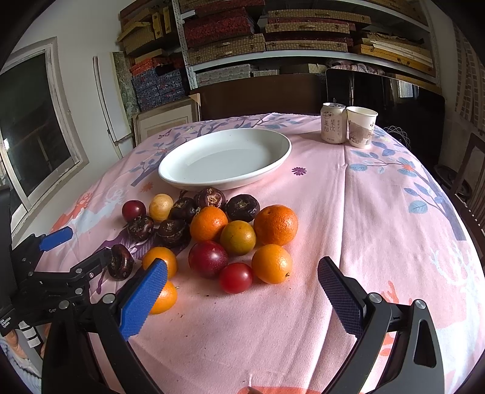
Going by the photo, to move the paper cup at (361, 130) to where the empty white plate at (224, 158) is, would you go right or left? left
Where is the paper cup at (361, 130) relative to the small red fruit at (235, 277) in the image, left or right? right
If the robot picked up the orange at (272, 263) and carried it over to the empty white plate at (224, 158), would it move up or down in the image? up
